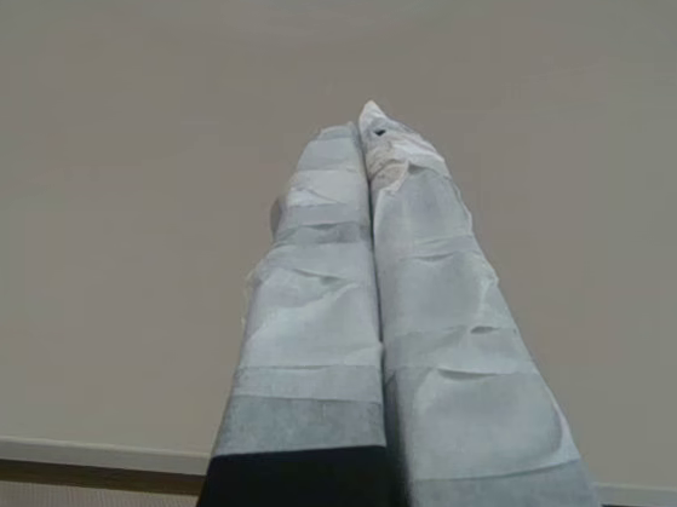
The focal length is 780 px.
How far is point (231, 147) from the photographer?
29.8 cm

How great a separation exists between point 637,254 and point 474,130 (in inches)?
3.07

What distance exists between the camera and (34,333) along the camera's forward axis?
246 mm

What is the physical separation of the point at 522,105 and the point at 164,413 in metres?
0.191

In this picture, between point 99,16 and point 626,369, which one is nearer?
point 626,369

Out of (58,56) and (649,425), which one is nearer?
(649,425)

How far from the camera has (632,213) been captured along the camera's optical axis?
29.8cm

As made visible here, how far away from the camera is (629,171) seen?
0.310 m

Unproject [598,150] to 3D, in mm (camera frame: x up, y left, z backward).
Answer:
(42, -104, -315)

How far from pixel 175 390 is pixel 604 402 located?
0.134 meters

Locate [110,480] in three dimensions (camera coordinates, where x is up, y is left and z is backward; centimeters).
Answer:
(-6.5, 6.5, -22.7)

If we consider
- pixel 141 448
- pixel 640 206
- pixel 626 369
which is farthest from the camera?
pixel 640 206

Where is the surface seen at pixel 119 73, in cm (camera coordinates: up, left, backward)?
(7.5, 9.1, -31.5)

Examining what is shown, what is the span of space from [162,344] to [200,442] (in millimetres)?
35

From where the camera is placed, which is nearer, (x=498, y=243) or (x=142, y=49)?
(x=498, y=243)

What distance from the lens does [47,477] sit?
22.6cm

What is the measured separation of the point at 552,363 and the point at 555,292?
27 millimetres

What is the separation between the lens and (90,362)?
0.243m

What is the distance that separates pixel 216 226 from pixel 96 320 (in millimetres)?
53

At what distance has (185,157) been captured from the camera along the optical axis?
293mm

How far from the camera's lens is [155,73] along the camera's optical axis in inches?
12.47

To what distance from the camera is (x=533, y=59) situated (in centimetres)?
34.2

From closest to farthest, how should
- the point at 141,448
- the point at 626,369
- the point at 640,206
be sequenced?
the point at 141,448, the point at 626,369, the point at 640,206
